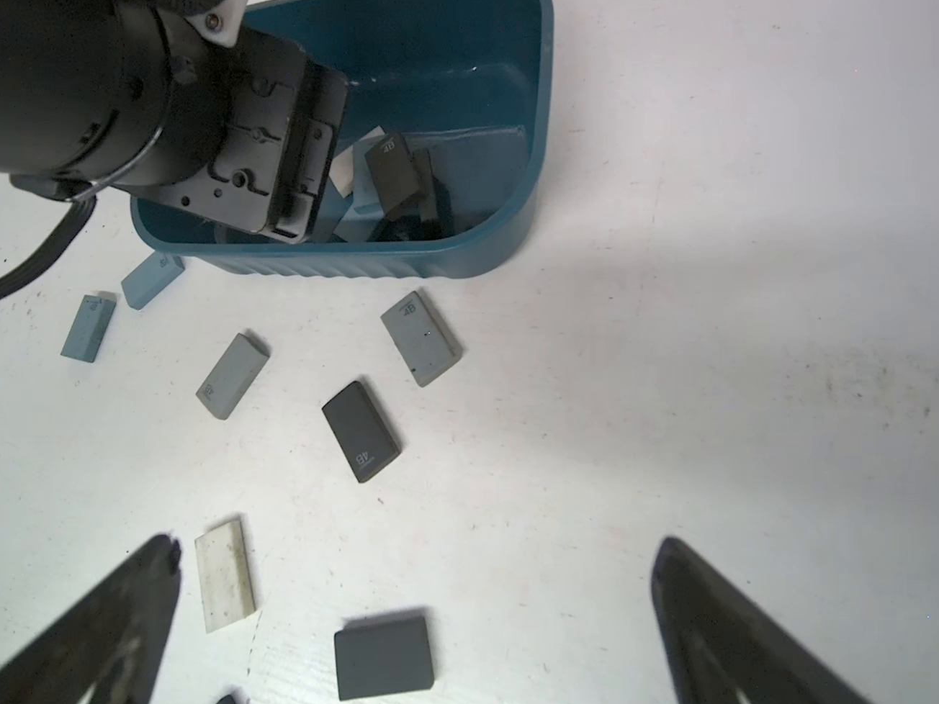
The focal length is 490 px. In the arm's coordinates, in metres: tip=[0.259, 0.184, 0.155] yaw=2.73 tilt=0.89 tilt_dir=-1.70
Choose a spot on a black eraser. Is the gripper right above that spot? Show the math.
Black eraser: pixel (351, 412)
Where the gripper would land: (515, 527)
Gap right in the image ≈ -0.084 m
Gap up in the image ≈ 0.052 m
Image right, in the arm's axes = (cos(yaw), sin(yaw)) = (cos(2.73), sin(2.73)) = (-0.916, 0.400)
Image up, in the arm's axes = (-sin(yaw), cos(yaw)) = (-0.400, -0.916)
Move = gap right × image right + gap up × image up = -0.084 × (-0.916, 0.400) + 0.052 × (-0.400, -0.916) = (0.056, -0.081) m
New position = tip + move = (0.259, 0.184) + (0.056, -0.081) = (0.315, 0.103) m
Length of the move = √(0.056² + (-0.081)²) = 0.098 m
Lined up (within 0.02 m)? 0.098 ≥ 0.02, so no
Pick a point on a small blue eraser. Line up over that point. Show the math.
Small blue eraser: pixel (96, 307)
Where the gripper would land: (515, 527)
Gap right in the image ≈ -0.294 m
Gap up in the image ≈ 0.131 m
Image right, in the arm's axes = (cos(yaw), sin(yaw)) = (cos(2.73), sin(2.73)) = (-0.916, 0.400)
Image up, in the arm's axes = (-sin(yaw), cos(yaw)) = (-0.400, -0.916)
Move = gap right × image right + gap up × image up = -0.294 × (-0.916, 0.400) + 0.131 × (-0.400, -0.916) = (0.217, -0.238) m
New position = tip + move = (0.259, 0.184) + (0.217, -0.238) = (0.476, -0.054) m
Length of the move = √(0.217² + (-0.238)²) = 0.322 m
Lined up already (within 0.02 m)? 0.322 ≥ 0.02, so no
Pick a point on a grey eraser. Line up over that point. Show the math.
Grey eraser: pixel (240, 365)
Where the gripper would land: (515, 527)
Gap right in the image ≈ -0.160 m
Gap up in the image ≈ 0.082 m
Image right, in the arm's axes = (cos(yaw), sin(yaw)) = (cos(2.73), sin(2.73)) = (-0.916, 0.400)
Image up, in the arm's axes = (-sin(yaw), cos(yaw)) = (-0.400, -0.916)
Move = gap right × image right + gap up × image up = -0.160 × (-0.916, 0.400) + 0.082 × (-0.400, -0.916) = (0.114, -0.139) m
New position = tip + move = (0.259, 0.184) + (0.114, -0.139) = (0.373, 0.045) m
Length of the move = √(0.114² + (-0.139)²) = 0.180 m
Lined up already (within 0.02 m)? 0.180 ≥ 0.02, so no
